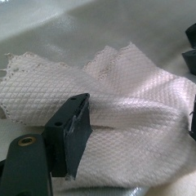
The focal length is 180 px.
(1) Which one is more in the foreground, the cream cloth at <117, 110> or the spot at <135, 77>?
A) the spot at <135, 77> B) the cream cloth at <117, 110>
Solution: B)
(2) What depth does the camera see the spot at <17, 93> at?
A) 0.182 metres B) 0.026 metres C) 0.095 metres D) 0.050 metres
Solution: C)
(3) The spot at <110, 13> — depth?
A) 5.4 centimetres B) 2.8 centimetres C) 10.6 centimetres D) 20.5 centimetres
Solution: D)
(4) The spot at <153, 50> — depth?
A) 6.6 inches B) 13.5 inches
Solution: A)
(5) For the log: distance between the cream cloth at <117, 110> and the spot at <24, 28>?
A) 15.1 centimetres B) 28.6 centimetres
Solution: A)
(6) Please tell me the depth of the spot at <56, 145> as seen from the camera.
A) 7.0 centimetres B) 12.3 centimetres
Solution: A)
